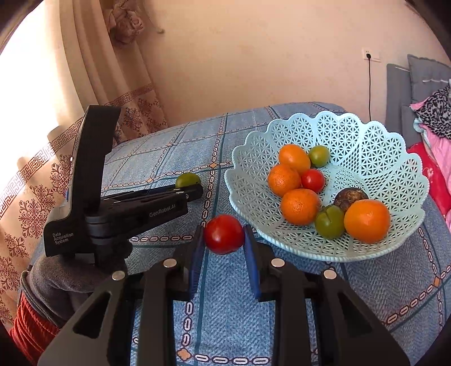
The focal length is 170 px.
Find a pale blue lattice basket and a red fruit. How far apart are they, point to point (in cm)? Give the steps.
Pale blue lattice basket: pixel (370, 159), depth ≈ 16.2 cm
Red fruit: pixel (223, 233), depth ≈ 10.7 cm
Offset across the image ≈ 19.9 cm
Depth offset = 16.2 − 10.7 = 5.5 cm
Total distance = √(offset across the image² + depth offset²) = √(19.9² + 5.5²) = 20.6 cm
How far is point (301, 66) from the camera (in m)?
0.806
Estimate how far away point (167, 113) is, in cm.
112.0
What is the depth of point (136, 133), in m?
0.807
